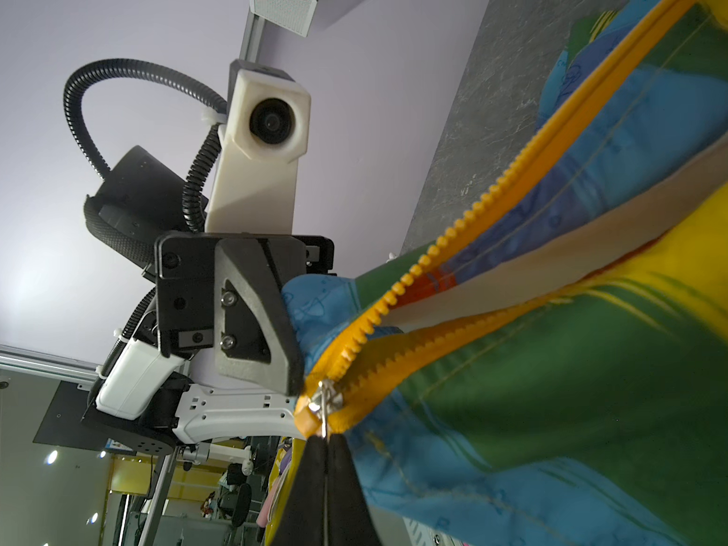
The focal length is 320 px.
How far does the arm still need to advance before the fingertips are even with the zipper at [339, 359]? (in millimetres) 11 millimetres
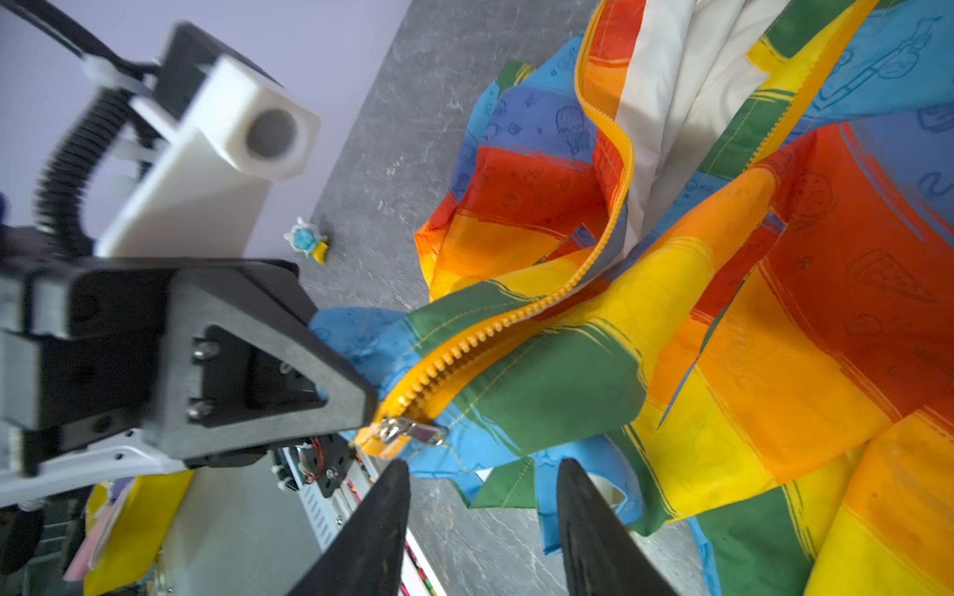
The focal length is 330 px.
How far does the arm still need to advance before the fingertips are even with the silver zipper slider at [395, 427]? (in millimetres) 25 millimetres
